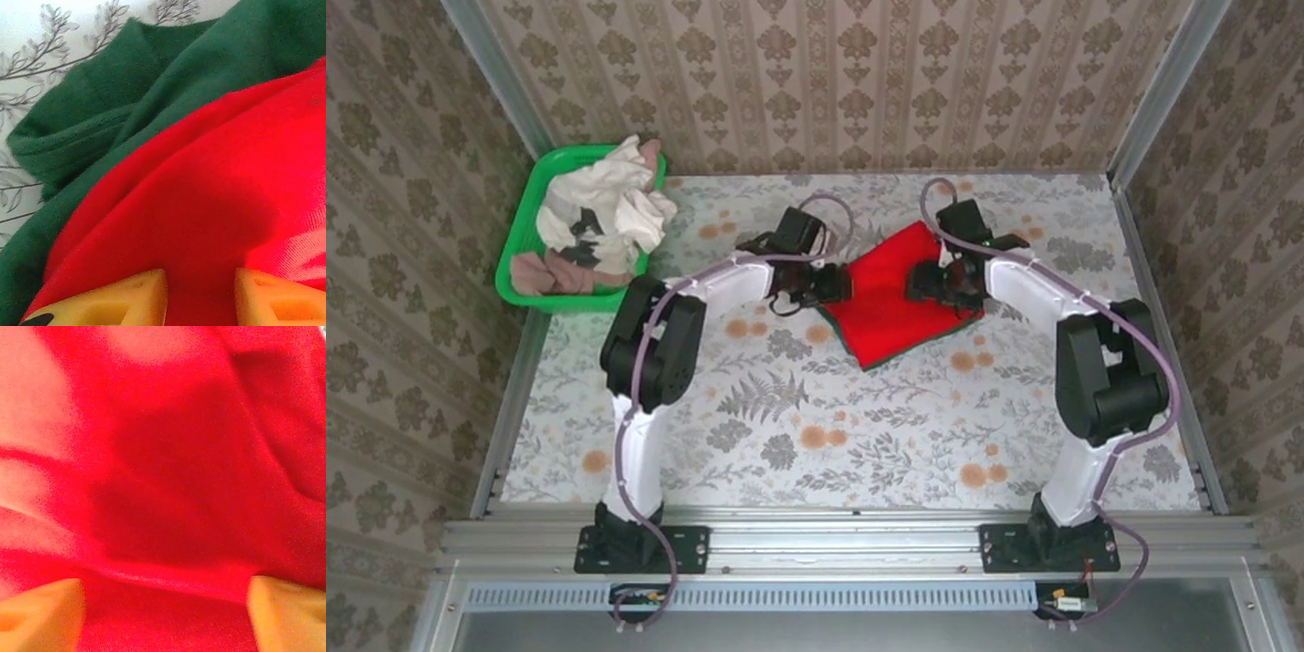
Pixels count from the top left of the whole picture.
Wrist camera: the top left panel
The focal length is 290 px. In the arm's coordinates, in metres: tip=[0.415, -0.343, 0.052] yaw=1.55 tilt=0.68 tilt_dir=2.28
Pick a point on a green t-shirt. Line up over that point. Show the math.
Green t-shirt: at (103, 110)
Where the gripper would land: (199, 280)
Error right in the picture ≈ -0.023 m
Error up in the picture ≈ 0.059 m
Picture right, in the arm's axes = (cos(yaw), sin(yaw)) = (cos(1.55), sin(1.55)) = (0.021, 1.000)
Picture up, in the arm's axes = (-sin(yaw), cos(yaw)) = (-1.000, 0.021)
Move = error right × picture right + error up × picture up = -0.023 × (0.021, 1.000) + 0.059 × (-1.000, 0.021) = (-0.059, -0.022) m
Goal = tip + move = (0.415, -0.343) + (-0.059, -0.022) = (0.356, -0.365) m
Distance to move = √((-0.059)² + (-0.022)²) = 0.063 m
Lined up before the move (within 0.02 m)? 0.063 ≥ 0.02, so no
